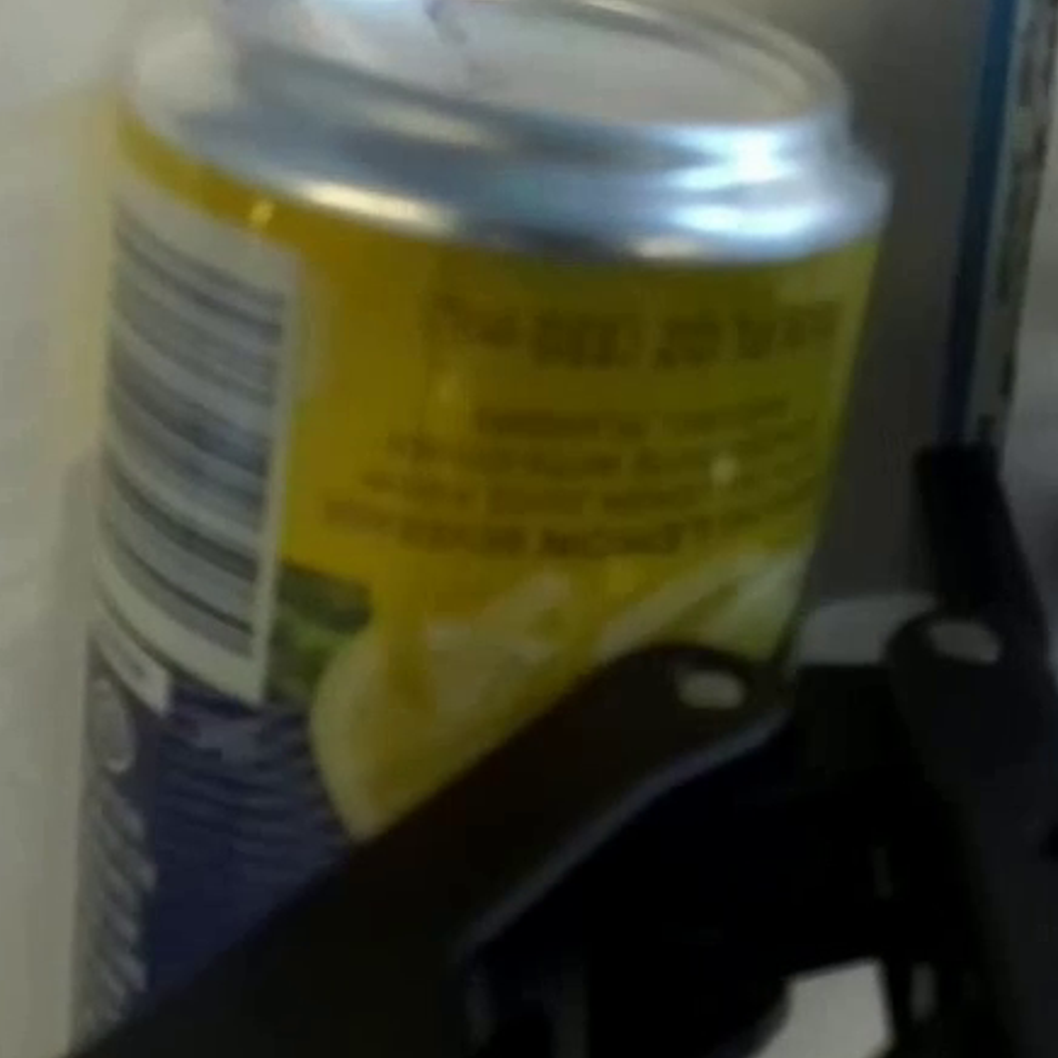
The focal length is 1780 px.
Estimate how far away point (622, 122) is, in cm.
12.6
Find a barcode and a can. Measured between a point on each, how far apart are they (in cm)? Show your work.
Barcode: at (205, 297), depth ≈ 12.6 cm
Can: at (505, 200), depth ≈ 12.1 cm
Difference across the image ≈ 2.3 cm
Depth difference = 12.6 - 12.1 = 0.5 cm
Total distance = sqrt(difference across the image^2 + depth difference^2) = sqrt(2.3^2 + 0.5^2) = 2.4 cm
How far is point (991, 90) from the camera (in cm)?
17.2
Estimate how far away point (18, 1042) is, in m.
0.207
